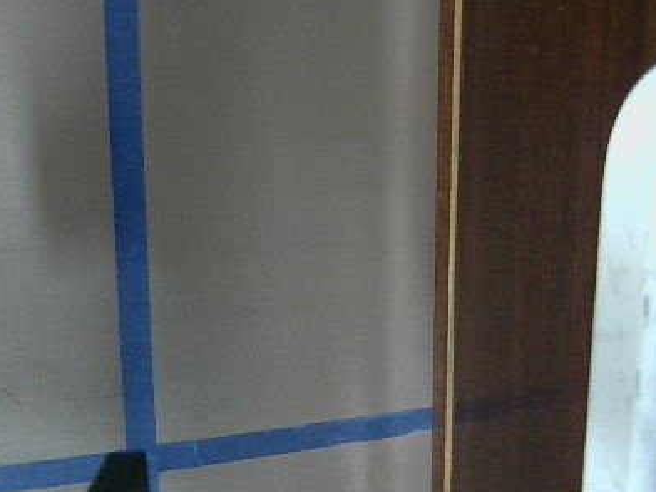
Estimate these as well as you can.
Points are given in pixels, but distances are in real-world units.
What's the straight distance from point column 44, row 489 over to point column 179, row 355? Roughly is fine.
~62 mm
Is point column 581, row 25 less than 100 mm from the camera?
Nope
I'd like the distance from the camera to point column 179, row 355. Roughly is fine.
~266 mm
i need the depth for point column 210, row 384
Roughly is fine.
~272 mm
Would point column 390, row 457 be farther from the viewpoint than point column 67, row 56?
Yep
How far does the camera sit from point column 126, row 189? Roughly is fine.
~246 mm
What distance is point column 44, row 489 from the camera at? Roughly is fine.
~264 mm
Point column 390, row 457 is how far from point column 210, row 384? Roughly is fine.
~78 mm
